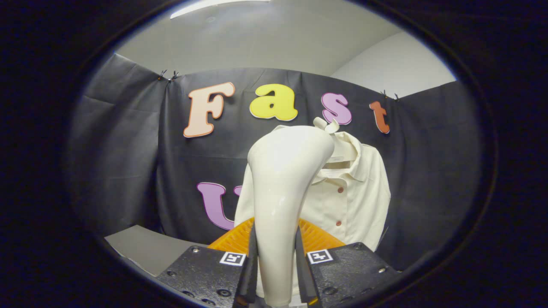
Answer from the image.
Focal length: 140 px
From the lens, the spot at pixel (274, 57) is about 178.6 cm away.
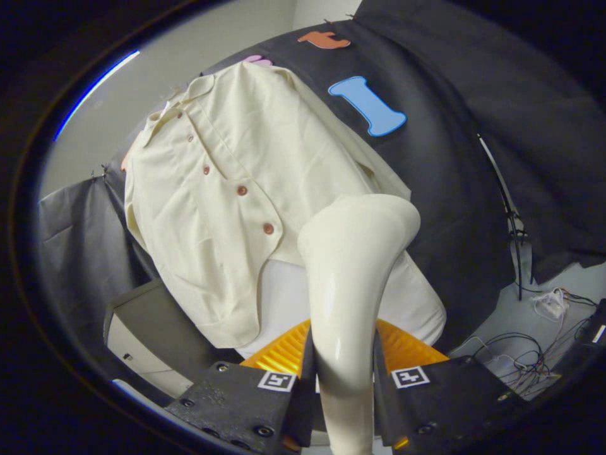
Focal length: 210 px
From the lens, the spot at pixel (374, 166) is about 38.0 cm away.
